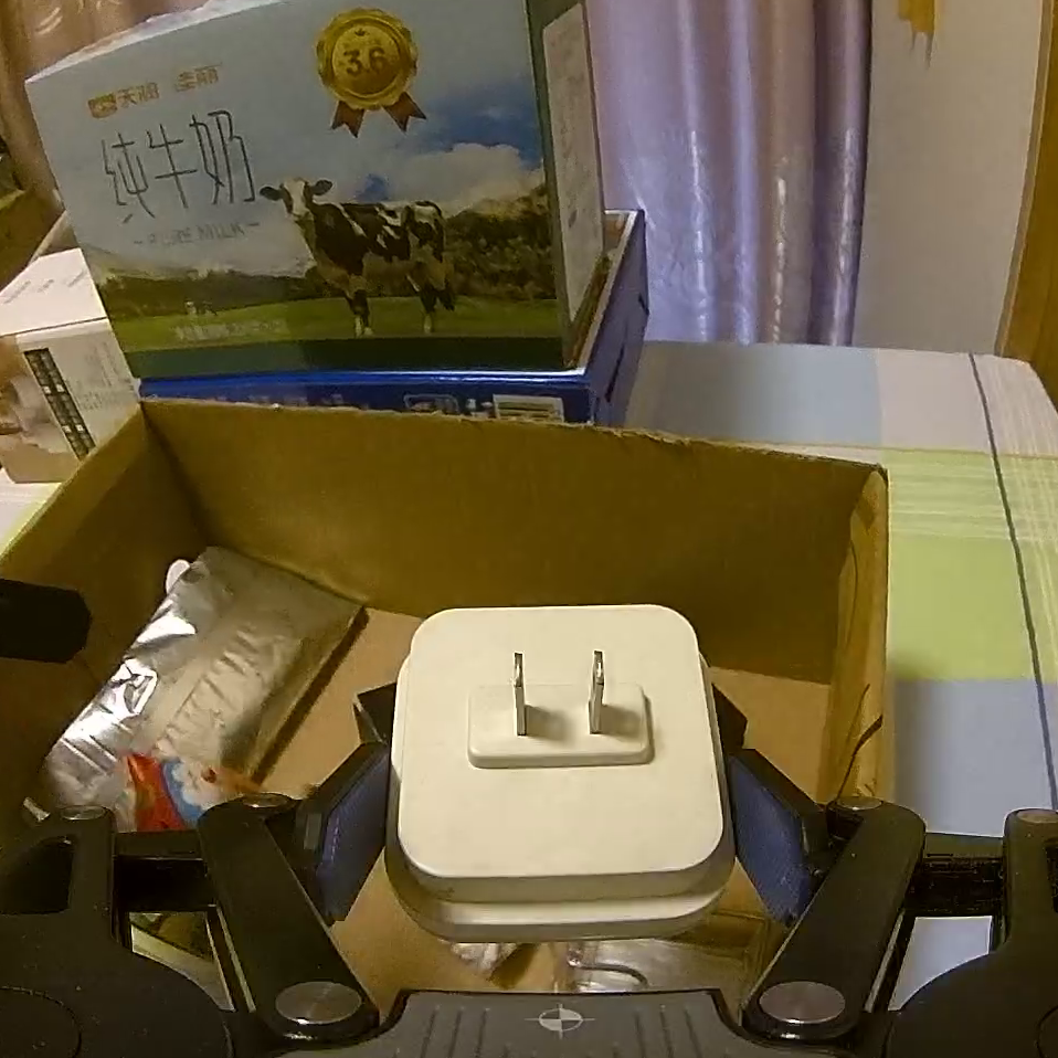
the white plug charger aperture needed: 4.9 centimeters
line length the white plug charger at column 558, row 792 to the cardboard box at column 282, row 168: 33.1 centimeters
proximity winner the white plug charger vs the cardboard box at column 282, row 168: the white plug charger
